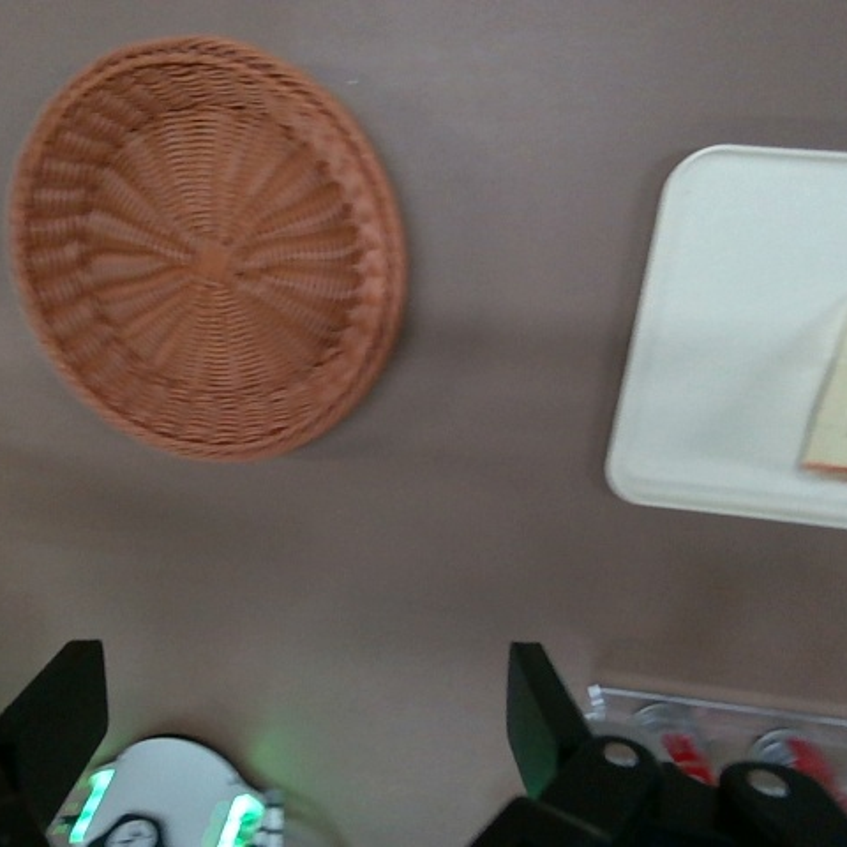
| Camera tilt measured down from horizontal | 71 degrees |
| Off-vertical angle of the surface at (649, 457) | 90 degrees |
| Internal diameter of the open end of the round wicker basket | 0.273 meters |
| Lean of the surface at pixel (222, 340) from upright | 89 degrees |
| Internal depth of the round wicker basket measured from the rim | 0.049 meters |
